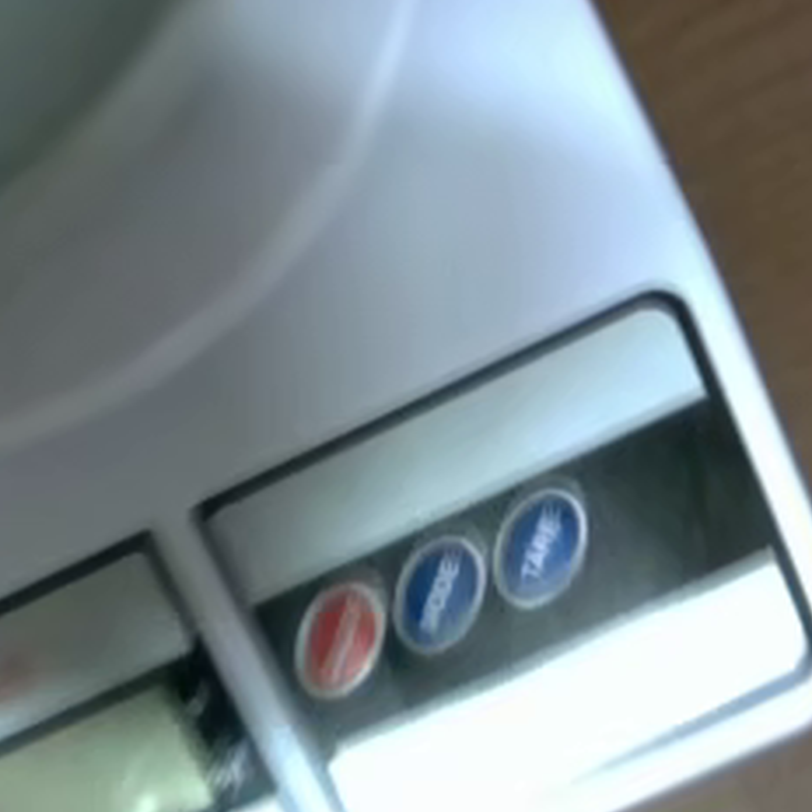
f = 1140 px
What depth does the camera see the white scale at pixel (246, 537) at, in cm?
14.9 centimetres

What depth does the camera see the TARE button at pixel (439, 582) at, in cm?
14.9 centimetres

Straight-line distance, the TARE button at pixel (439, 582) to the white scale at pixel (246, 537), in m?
0.026 metres

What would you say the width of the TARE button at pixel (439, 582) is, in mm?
11 millimetres

